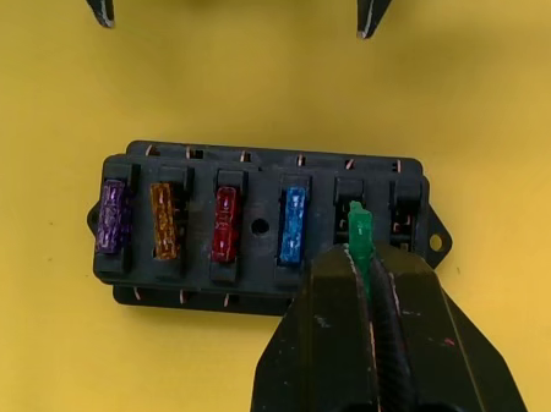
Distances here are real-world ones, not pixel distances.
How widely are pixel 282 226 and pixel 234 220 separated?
12 mm

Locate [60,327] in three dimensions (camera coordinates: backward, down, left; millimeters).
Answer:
(-154, 38, 67)

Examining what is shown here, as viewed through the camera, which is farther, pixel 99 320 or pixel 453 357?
pixel 99 320

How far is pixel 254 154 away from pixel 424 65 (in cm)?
6.4

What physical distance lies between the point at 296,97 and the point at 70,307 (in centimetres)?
9.8

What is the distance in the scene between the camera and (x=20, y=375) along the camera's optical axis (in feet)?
0.504

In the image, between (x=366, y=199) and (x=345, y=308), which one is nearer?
(x=345, y=308)

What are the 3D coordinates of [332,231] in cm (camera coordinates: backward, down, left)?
(-12.4, 0.7, -1.5)

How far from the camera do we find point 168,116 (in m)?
0.159

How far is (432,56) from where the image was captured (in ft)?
0.506

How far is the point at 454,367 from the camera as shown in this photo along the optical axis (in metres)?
0.060

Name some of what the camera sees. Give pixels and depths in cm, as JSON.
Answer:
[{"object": "green fuse", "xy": [360, 231], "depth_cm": 9.6}]

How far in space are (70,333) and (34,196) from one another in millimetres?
45

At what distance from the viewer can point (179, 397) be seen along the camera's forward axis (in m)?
0.148

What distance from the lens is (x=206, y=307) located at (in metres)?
0.142

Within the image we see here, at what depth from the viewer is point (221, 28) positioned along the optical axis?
0.160 metres

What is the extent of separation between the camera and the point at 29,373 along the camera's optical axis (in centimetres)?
15.3
